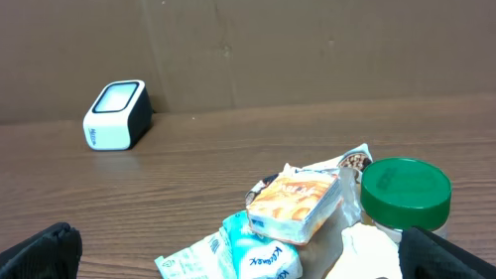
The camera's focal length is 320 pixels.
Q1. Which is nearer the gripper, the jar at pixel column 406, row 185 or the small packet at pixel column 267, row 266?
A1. The small packet

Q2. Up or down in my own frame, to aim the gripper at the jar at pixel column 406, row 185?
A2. Down

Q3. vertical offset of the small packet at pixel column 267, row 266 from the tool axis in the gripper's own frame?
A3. Down: 4.7 inches

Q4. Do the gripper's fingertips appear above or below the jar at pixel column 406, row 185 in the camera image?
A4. Below

